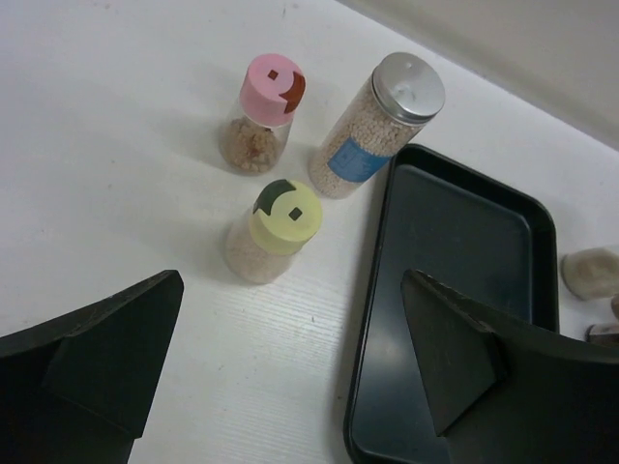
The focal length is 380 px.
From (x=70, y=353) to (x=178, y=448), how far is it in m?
0.250

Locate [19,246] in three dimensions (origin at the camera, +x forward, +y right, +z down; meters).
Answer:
(0.294, -0.223, 0.007)

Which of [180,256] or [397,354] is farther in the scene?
[397,354]

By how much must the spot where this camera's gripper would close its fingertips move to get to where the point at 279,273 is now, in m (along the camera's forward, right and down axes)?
(0.184, -0.016, 0.015)

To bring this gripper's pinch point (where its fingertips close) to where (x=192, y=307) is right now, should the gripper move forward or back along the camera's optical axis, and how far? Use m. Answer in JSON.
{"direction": "forward", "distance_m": 0.173}

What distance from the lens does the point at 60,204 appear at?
0.313 m

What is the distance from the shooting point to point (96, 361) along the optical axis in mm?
92

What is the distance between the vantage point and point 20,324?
27.9 centimetres

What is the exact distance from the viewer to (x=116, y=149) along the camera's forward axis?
0.343 metres

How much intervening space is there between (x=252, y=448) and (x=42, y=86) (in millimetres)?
367

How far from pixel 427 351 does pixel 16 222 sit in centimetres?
32.7

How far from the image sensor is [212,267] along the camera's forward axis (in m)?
0.339

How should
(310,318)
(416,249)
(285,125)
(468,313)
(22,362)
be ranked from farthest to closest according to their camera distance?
1. (416,249)
2. (310,318)
3. (285,125)
4. (468,313)
5. (22,362)

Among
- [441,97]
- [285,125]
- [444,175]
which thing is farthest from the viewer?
[444,175]

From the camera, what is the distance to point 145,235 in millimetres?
328

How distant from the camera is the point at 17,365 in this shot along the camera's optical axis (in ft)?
0.223

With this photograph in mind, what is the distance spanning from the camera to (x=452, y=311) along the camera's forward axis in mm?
99

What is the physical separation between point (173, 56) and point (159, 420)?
0.349m

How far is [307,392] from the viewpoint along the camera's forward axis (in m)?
0.332

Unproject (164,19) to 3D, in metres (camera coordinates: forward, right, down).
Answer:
(0.405, -0.149, -0.236)

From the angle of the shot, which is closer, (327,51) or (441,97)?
(441,97)

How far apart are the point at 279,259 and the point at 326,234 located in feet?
0.351

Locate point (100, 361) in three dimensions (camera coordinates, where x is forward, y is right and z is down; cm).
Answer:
(9.4, -5.1, 3.1)

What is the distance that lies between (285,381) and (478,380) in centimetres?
26.8

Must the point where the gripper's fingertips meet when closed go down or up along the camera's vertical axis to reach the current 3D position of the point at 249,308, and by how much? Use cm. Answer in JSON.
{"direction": "down", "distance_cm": 4.7}

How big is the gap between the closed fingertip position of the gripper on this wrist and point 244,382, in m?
0.203

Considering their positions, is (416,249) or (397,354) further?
(416,249)
